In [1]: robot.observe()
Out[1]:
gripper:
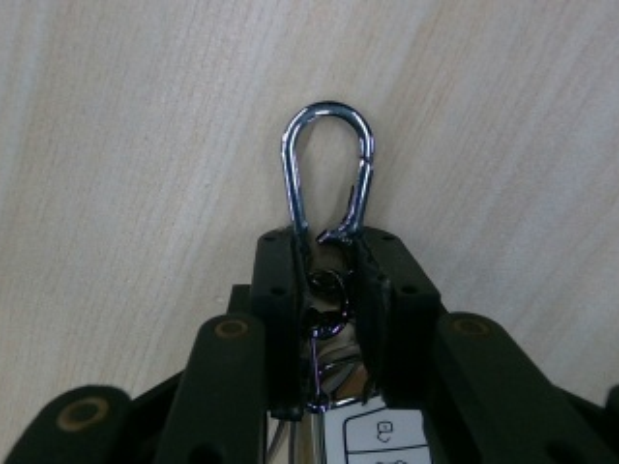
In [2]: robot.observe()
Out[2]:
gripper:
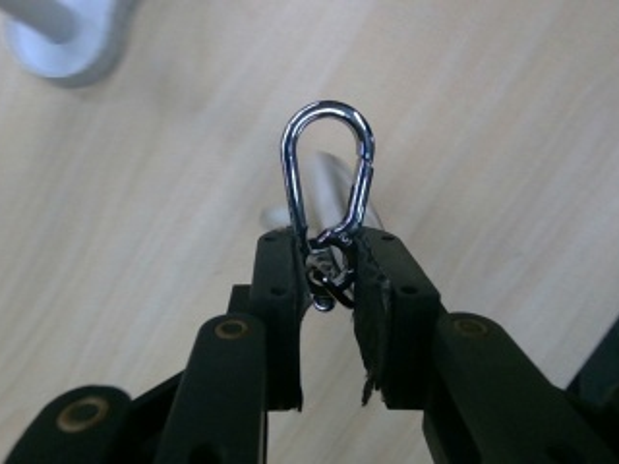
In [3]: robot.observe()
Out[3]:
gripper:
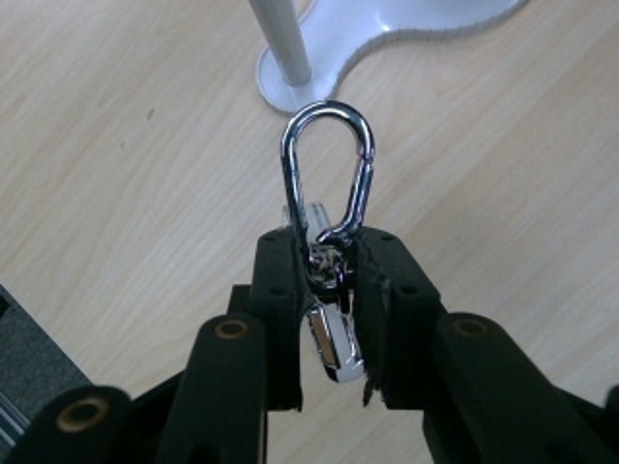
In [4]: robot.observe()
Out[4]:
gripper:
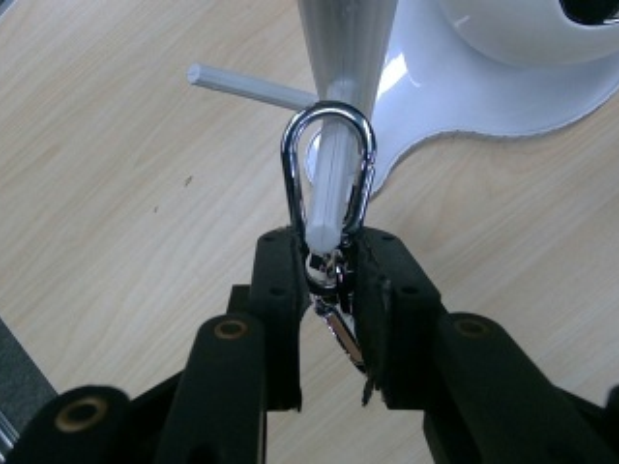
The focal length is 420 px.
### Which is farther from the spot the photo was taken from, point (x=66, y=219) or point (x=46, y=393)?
The farther one is point (x=46, y=393).

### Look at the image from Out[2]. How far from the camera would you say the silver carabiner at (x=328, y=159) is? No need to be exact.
Roughly 22 centimetres from the viewpoint.

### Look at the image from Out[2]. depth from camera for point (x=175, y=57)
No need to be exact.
The depth is 22 centimetres.

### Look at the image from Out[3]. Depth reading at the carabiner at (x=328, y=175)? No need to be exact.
Around 31 centimetres.

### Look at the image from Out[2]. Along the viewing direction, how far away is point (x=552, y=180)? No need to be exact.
Around 22 centimetres.

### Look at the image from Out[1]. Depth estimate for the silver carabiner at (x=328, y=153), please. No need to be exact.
Close to 10 centimetres.

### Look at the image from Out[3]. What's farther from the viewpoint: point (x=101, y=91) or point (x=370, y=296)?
Point (x=101, y=91) is further.

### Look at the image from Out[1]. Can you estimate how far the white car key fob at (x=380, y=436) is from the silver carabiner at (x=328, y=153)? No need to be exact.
It comes to 6 centimetres.

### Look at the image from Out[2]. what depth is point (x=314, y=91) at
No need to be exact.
It's roughly 22 centimetres from the lens.

